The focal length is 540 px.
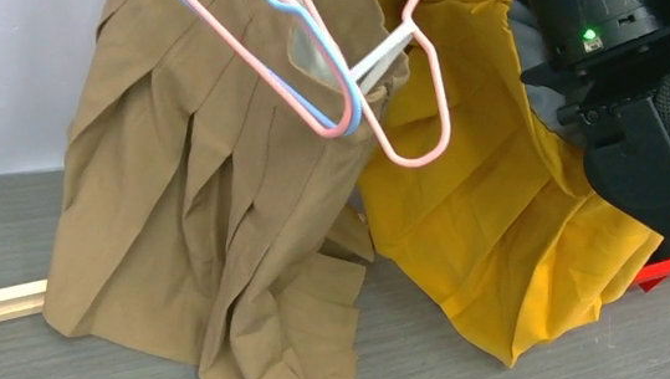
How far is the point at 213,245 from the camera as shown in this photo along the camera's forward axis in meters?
0.507

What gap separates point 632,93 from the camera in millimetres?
251

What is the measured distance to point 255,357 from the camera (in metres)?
0.459

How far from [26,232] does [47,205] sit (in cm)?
3.4

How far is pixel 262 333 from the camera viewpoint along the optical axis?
46.3 cm

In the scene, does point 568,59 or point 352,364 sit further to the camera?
point 352,364

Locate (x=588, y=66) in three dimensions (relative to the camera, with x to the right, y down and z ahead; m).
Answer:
(0.116, -0.056, 0.258)

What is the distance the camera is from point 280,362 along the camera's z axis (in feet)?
1.566

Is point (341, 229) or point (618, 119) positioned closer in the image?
point (618, 119)

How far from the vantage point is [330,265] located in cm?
54.8

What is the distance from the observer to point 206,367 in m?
0.471

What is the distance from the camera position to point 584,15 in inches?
9.63

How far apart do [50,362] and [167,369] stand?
0.344 feet

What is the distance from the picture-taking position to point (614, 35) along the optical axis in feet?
0.791

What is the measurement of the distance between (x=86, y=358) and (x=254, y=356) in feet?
0.516

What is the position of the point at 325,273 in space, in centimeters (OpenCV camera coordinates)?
(-1.1, 8.6, 54.2)

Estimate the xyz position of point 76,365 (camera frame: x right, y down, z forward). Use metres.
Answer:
(-0.235, 0.160, 0.463)

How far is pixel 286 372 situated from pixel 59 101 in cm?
40.0

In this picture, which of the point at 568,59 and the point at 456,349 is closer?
the point at 568,59

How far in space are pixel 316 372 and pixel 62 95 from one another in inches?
16.69

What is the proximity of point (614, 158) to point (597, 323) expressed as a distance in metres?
0.393
